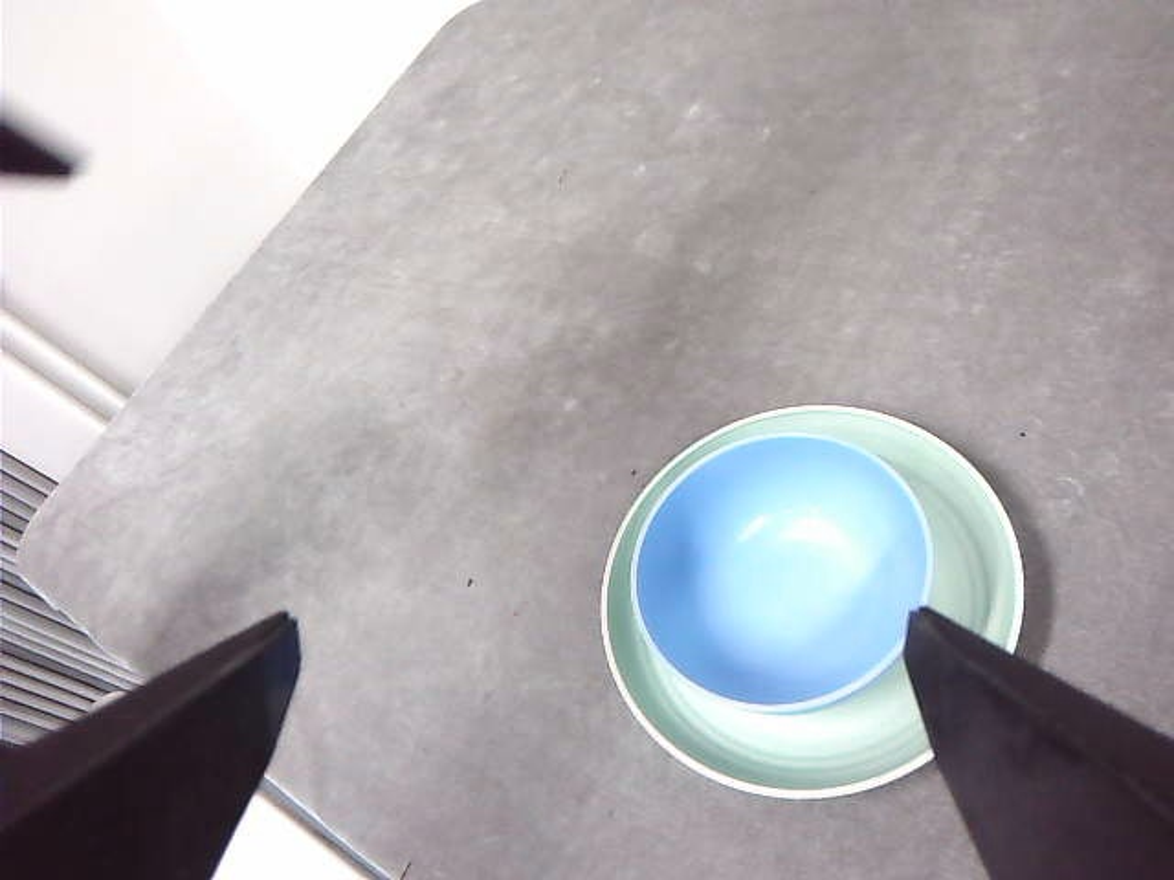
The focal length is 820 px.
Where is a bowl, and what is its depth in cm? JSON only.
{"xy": [778, 569], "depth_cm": 42.3}
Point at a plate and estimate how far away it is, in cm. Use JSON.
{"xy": [962, 512], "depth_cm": 39.4}
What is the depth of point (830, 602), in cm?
40.4
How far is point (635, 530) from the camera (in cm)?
44.9
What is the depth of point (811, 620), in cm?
40.2
